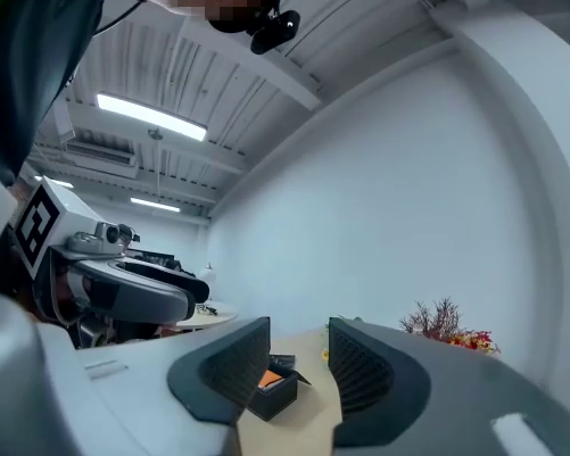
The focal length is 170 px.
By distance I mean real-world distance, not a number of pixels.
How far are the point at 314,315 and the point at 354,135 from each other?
1511 millimetres

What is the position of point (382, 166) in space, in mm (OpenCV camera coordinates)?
(658, -429, 1028)

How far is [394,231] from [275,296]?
130.4 cm

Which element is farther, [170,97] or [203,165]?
[203,165]

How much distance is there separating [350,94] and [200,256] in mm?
4907

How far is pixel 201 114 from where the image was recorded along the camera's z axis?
195.9 centimetres

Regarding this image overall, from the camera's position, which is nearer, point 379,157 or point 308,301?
point 379,157

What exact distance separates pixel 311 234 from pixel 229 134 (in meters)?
2.005

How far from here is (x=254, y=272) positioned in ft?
7.092

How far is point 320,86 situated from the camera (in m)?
1.514

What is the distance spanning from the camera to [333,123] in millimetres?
1485

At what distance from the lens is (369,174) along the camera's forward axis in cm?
110.8

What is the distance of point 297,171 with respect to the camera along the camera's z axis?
182.3 cm

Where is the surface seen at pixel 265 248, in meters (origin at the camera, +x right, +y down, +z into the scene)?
(-0.233, 0.243, 2.042)

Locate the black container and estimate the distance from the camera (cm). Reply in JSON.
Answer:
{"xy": [277, 389], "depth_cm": 32.5}

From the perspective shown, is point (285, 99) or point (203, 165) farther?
point (203, 165)

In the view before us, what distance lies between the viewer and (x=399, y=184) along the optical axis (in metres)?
0.914

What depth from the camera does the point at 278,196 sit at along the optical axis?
2047mm
